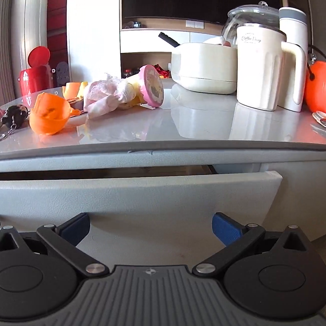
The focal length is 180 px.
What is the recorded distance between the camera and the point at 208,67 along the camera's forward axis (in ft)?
0.995

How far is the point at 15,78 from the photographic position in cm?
99.6

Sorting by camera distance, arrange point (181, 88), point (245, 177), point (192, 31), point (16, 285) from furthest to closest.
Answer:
point (192, 31), point (181, 88), point (245, 177), point (16, 285)

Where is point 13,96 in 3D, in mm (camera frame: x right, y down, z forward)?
(-1171, -547, 1064)

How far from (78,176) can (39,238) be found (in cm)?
9.0

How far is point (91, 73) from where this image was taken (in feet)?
4.043

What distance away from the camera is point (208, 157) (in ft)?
0.498

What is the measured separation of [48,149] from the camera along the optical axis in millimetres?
139

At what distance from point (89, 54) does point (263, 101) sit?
4.427 feet

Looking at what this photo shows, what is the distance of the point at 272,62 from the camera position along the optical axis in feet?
0.722

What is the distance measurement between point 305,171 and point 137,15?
156.2cm

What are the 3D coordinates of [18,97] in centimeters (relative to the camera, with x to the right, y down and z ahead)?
(-113.2, -54.0, 108.5)

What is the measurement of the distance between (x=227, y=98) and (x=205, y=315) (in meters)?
0.333

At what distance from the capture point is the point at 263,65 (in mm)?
228

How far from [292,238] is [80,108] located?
25.3cm

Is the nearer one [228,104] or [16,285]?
[16,285]

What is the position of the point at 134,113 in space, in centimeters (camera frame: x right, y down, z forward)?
(-3.3, -6.0, 21.8)

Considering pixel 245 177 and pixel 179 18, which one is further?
pixel 179 18

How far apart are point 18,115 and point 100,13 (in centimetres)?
136.3

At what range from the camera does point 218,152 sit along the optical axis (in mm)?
152

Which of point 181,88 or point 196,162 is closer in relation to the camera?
point 196,162

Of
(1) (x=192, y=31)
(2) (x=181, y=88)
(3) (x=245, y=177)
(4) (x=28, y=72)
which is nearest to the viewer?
(3) (x=245, y=177)

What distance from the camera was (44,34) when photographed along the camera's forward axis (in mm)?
987
